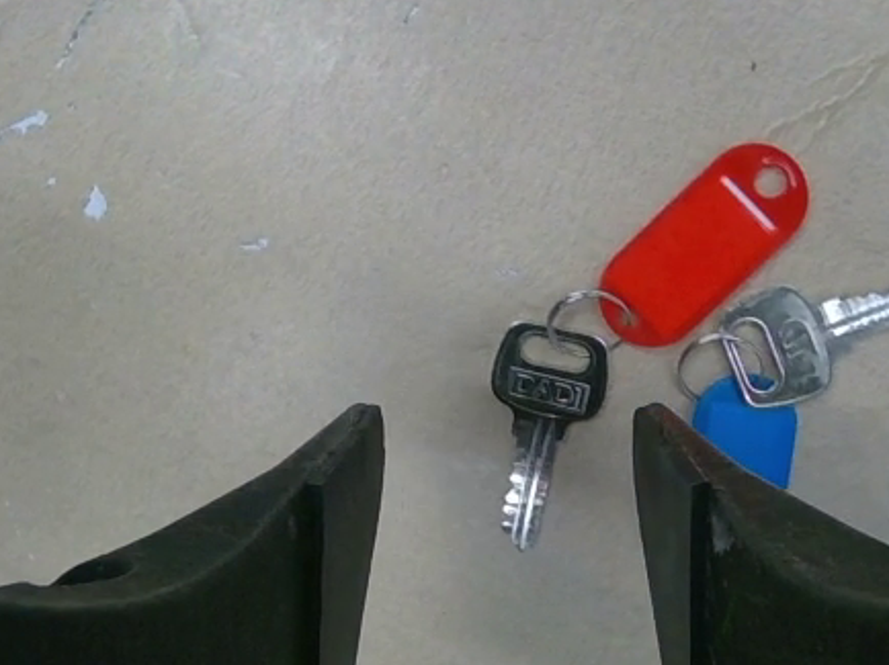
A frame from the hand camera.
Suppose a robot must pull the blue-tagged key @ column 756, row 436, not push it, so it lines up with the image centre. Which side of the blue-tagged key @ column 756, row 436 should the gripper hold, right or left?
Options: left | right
left
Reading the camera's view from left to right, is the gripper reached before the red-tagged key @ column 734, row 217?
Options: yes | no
yes
